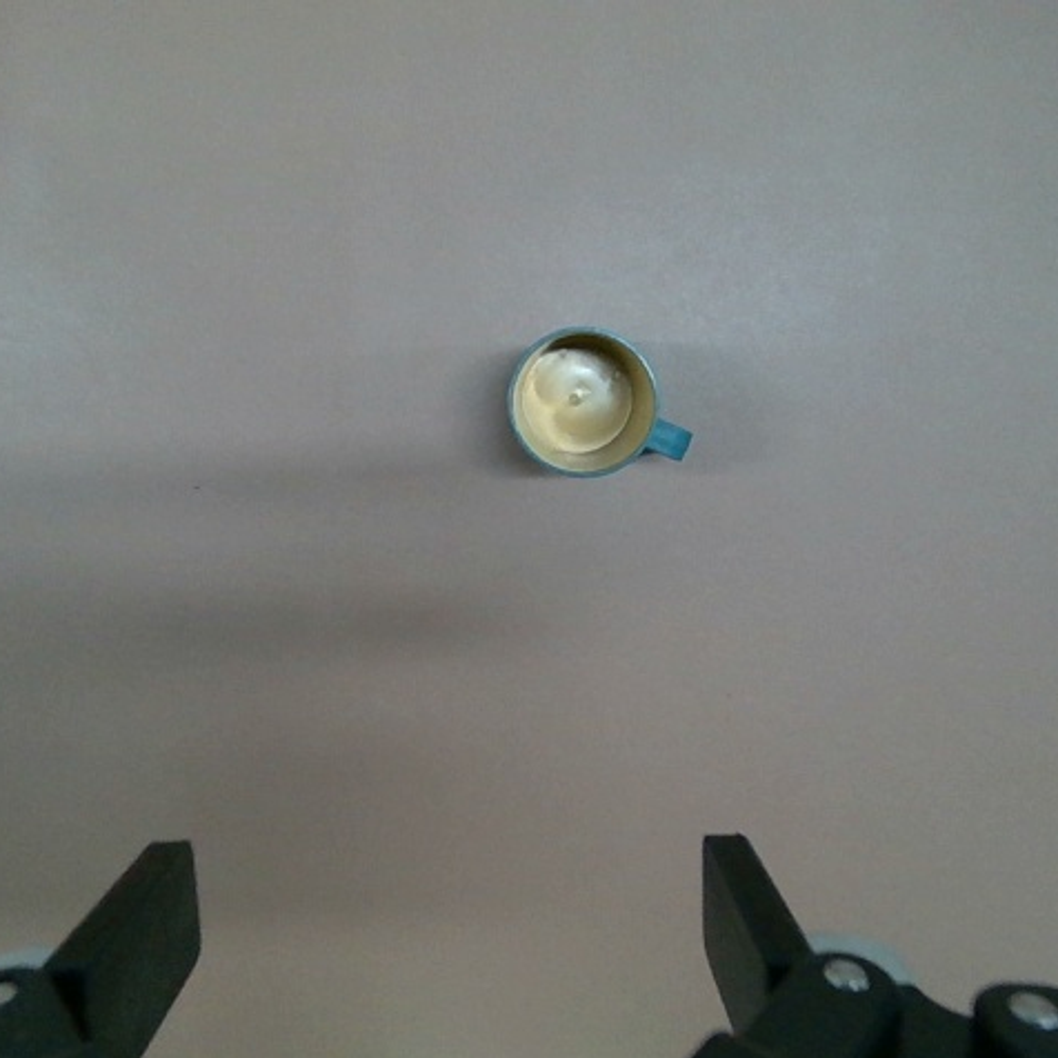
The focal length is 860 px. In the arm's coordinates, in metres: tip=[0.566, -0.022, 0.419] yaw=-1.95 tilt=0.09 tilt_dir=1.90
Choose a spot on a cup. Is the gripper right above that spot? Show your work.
Cup: pixel (585, 405)
Going straight down, the gripper lands at: (531, 515)
Gap right in the picture ≈ 0.036 m
Gap up in the picture ≈ 0.072 m
Picture right, in the arm's axes = (cos(yaw), sin(yaw)) = (cos(-1.95), sin(-1.95)) = (-0.370, -0.929)
Picture up, in the arm's axes = (-sin(yaw), cos(yaw)) = (0.929, -0.370)
Move = gap right × picture right + gap up × picture up = 0.036 × (-0.370, -0.929) + 0.072 × (0.929, -0.370) = (0.054, -0.060) m
Goal = tip + move = (0.566, -0.022) + (0.054, -0.060) = (0.620, -0.082) m
Length of the move = √(0.054² + (-0.060)²) = 0.081 m
Lined up (within 0.02 m)? 0.081 ≥ 0.02, so no
